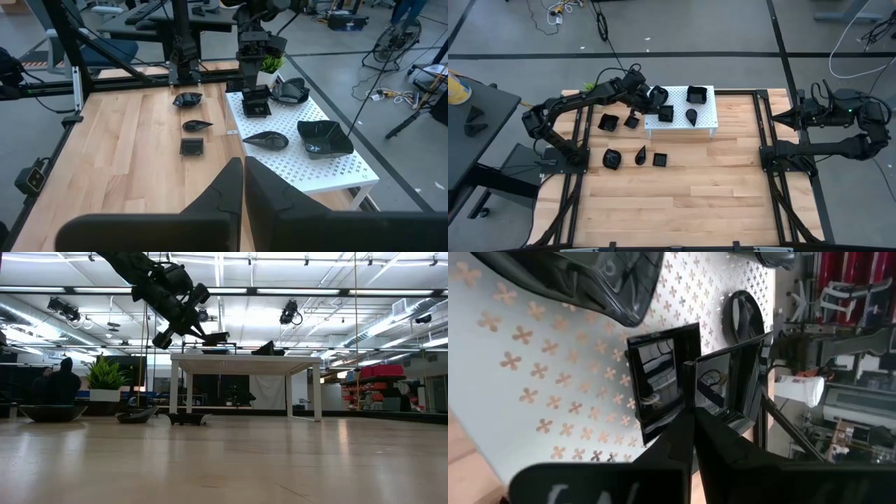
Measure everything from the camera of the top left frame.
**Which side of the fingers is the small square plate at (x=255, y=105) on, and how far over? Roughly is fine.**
0.07 m to the right.

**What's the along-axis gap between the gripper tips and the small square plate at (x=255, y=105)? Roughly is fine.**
Around 0.44 m.

